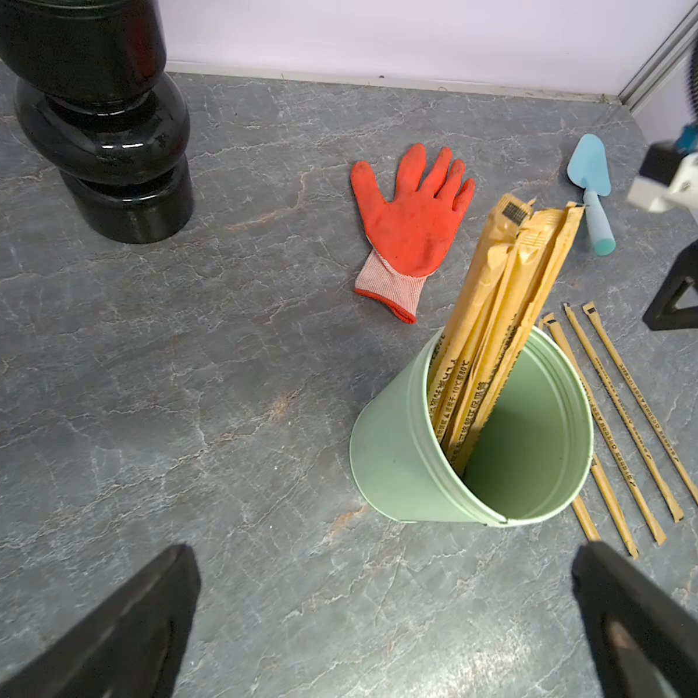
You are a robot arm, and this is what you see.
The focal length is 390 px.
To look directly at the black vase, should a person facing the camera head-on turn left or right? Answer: Right.
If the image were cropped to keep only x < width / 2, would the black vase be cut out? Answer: No.
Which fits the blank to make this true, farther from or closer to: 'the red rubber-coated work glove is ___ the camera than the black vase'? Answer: Farther from.
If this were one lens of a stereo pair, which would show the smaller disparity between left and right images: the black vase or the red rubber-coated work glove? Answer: The red rubber-coated work glove.
